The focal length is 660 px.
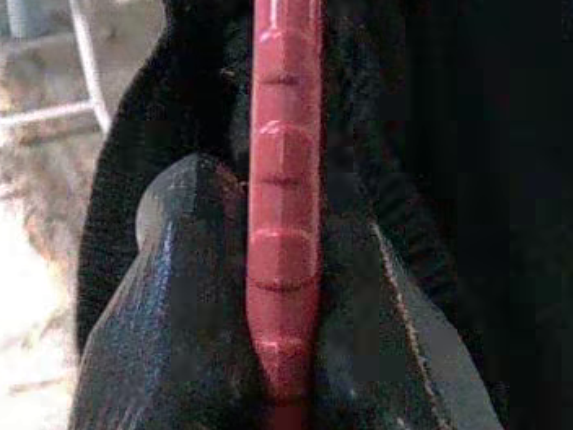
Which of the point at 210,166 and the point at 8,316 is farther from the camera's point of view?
the point at 8,316

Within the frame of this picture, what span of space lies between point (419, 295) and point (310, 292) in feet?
0.04

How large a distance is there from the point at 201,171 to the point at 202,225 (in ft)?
0.04

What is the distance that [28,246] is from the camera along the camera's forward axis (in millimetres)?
1008

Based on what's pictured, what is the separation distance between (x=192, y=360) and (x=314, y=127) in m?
0.03

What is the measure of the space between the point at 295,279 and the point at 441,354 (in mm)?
15

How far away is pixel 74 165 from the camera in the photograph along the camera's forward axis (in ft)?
3.72

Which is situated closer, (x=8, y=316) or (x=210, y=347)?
(x=210, y=347)

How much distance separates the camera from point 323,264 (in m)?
0.07

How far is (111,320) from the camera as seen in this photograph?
64 millimetres

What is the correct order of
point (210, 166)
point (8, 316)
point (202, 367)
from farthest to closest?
point (8, 316) → point (210, 166) → point (202, 367)

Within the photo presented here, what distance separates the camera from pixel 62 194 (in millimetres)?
1085

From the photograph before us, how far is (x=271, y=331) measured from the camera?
0.205 feet

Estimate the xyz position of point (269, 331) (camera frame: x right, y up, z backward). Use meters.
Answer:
(-0.002, -0.010, -0.062)

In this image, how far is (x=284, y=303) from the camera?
6.3 cm

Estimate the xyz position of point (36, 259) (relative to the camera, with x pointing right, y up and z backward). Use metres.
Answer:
(-0.384, -0.071, -0.994)

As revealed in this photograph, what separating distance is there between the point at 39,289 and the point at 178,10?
936 millimetres

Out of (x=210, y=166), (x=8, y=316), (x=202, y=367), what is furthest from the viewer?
(x=8, y=316)

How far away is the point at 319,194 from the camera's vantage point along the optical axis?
6.6cm

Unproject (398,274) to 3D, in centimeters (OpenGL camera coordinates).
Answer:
(1.1, -0.6, -6.9)

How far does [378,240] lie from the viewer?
0.241 feet

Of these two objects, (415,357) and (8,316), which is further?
(8,316)

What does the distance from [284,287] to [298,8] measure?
0.03 m
